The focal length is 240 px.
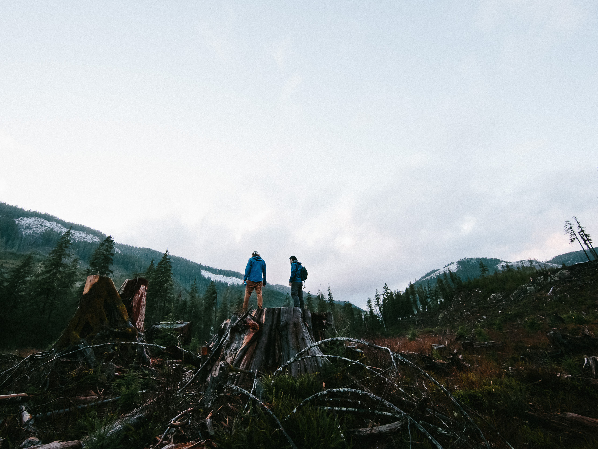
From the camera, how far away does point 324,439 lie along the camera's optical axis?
2148 millimetres

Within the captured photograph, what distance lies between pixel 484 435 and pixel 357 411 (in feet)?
5.88

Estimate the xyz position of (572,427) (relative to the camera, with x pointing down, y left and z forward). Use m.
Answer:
(2.56, -3.41, 3.23)

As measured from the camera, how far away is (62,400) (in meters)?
3.87

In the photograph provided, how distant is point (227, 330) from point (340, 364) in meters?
2.77

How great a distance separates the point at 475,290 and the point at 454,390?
69385 millimetres

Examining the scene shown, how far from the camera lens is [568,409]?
160 inches

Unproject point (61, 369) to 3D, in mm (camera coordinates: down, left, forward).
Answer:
(3121, 5102, 4752)

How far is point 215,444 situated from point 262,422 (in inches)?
22.3

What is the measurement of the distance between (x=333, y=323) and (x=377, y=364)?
2.77 meters

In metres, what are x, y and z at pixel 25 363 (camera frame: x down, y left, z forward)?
(3.03, 5.93, 4.74)

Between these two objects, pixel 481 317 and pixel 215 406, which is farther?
pixel 481 317

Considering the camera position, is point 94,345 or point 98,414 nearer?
point 98,414

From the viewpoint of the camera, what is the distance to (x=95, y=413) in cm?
310

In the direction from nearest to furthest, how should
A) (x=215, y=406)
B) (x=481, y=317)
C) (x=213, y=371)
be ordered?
(x=215, y=406)
(x=213, y=371)
(x=481, y=317)

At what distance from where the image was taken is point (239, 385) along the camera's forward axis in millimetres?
3993

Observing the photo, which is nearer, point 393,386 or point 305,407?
point 305,407

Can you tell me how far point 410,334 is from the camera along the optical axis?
25647 millimetres

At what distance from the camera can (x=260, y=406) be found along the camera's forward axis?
2696 millimetres

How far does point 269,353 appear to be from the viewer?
498cm

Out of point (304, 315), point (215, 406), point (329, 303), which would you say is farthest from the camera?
point (329, 303)

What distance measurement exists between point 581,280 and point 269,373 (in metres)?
41.0

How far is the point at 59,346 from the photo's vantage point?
18.4 feet
